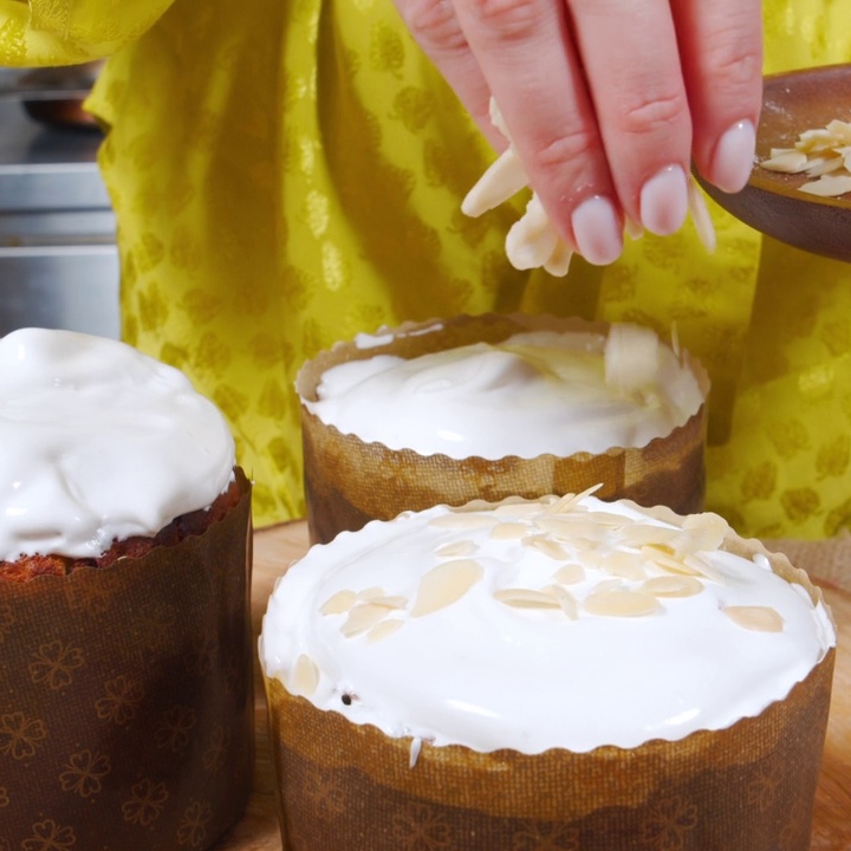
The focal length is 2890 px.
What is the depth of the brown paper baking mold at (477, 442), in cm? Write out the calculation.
Edge pixels: (301, 435), (706, 404)
Physical size ≈ 9.5 cm
Size in pixels = √((706 - 301)² + (435 - 404)²) = 406 px
Distance = focal length · physical size / size in pixels = 2890 · 9.5 / 406 = 67.6 cm
